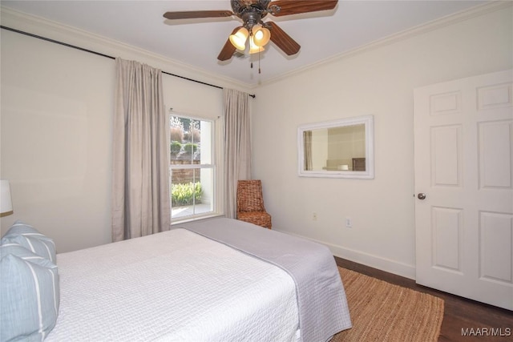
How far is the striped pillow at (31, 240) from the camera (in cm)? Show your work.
Edge pixels: (0, 241), (56, 261)
True size ≈ 32.6 cm
Apparent size = √((56 - 0)² + (261 - 241)²) = 59 px
Focal length ≈ 230 px
Distance = focal length · true size / apparent size = 230 · 32.6 / 59 = 127.1 cm
